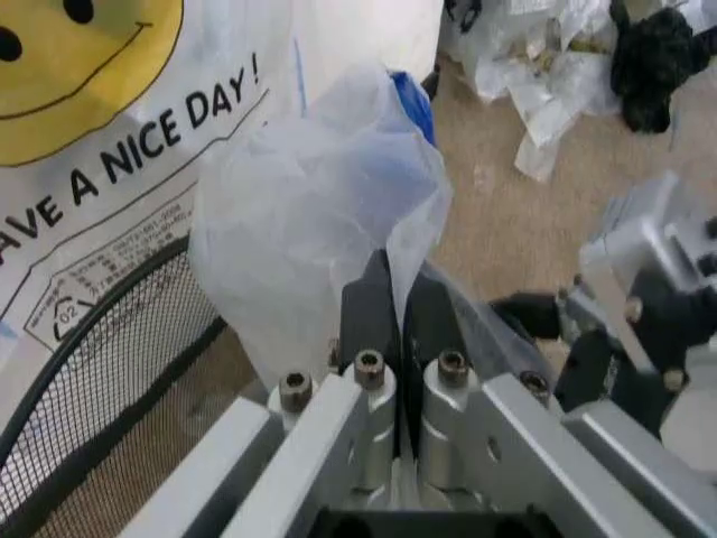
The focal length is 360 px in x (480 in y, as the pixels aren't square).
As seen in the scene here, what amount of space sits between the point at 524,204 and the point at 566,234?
77mm

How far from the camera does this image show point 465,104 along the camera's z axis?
71.7 centimetres

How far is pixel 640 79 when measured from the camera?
653 millimetres

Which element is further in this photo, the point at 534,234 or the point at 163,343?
the point at 534,234

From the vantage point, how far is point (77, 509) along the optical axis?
0.482 metres

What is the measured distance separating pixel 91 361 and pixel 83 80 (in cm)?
20.6

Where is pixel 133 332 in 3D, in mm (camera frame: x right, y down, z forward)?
(-225, 45, 363)

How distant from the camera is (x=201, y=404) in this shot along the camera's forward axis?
0.535m

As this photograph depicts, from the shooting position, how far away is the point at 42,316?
0.285 meters

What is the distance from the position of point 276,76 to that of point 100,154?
152mm

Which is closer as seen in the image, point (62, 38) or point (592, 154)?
point (62, 38)

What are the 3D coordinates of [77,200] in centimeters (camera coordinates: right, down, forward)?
(-20.5, -4.0, 26.4)

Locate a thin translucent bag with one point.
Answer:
(314,223)

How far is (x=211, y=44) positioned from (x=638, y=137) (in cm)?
75.7

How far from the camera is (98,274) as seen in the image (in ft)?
0.994

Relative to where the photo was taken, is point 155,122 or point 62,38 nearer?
point 62,38

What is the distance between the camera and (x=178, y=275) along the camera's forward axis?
370 mm

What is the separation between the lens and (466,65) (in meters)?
0.710
